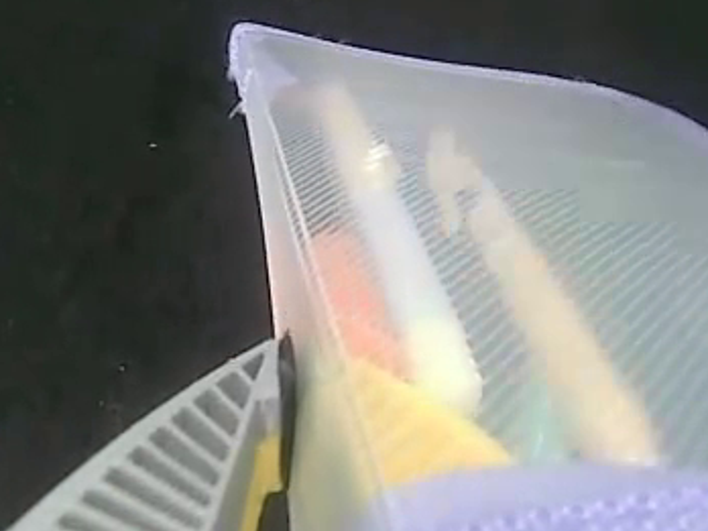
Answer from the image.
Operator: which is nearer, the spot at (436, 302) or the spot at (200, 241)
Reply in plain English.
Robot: The spot at (436, 302) is closer.
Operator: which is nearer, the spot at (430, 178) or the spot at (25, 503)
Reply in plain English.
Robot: The spot at (430, 178) is closer.
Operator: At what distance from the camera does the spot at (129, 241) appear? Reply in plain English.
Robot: About 10 inches from the camera.
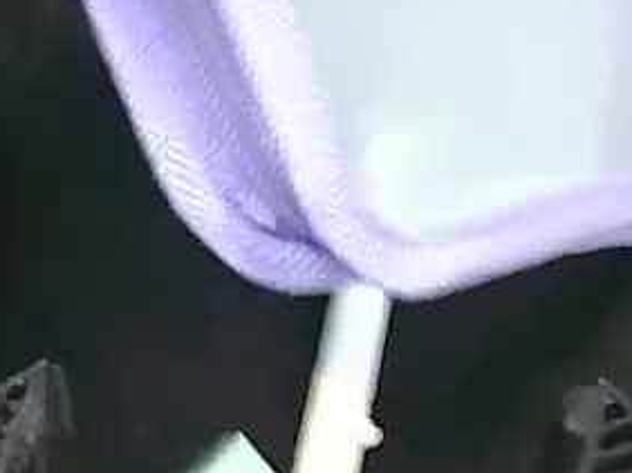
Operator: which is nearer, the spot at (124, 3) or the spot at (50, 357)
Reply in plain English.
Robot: The spot at (124, 3) is closer.
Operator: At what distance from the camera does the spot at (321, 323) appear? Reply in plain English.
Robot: About 10 inches from the camera.
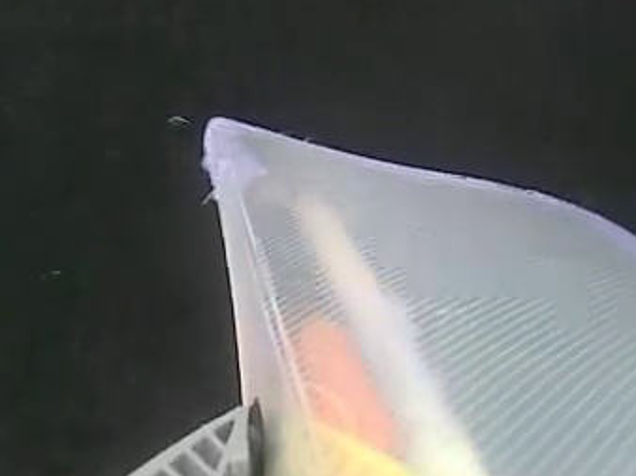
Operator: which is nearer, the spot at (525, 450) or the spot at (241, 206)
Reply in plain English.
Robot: The spot at (525, 450) is closer.
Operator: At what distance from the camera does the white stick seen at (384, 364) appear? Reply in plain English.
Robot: About 8 inches from the camera.
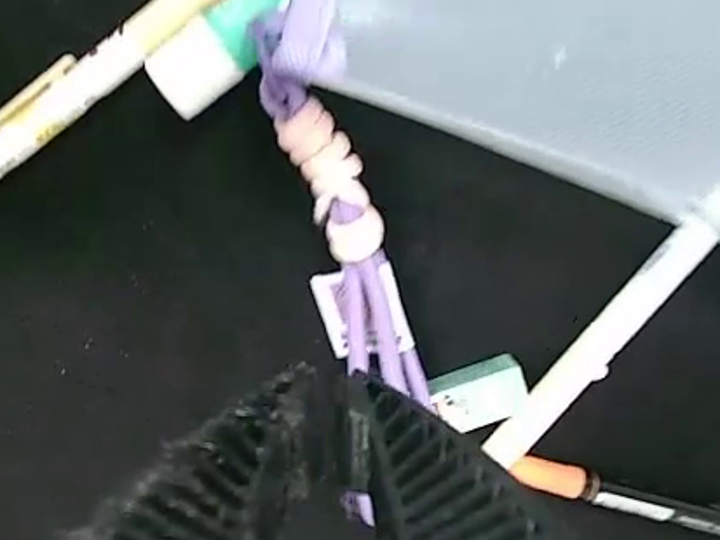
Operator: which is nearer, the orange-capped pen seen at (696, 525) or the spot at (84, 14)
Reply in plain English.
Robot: The spot at (84, 14) is closer.
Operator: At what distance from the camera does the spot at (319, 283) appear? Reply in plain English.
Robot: About 10 inches from the camera.
